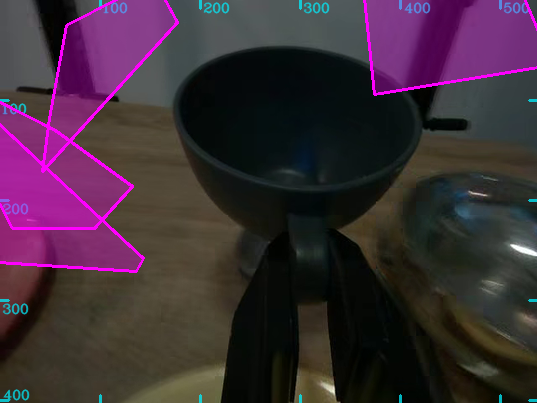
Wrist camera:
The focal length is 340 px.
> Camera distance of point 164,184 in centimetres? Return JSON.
{"answer_cm": 32.6}
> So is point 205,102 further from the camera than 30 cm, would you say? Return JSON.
{"answer": false}
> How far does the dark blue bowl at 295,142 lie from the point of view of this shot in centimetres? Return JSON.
{"answer_cm": 17.7}
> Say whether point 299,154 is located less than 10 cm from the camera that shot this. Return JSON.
{"answer": false}
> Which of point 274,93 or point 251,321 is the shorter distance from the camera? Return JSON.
{"answer": "point 251,321"}
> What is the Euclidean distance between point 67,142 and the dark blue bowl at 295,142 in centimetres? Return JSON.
{"answer_cm": 33.1}
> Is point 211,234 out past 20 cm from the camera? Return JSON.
{"answer": true}
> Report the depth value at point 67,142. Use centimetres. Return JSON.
{"answer_cm": 39.4}
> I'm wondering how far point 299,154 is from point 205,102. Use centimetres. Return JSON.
{"answer_cm": 5.9}
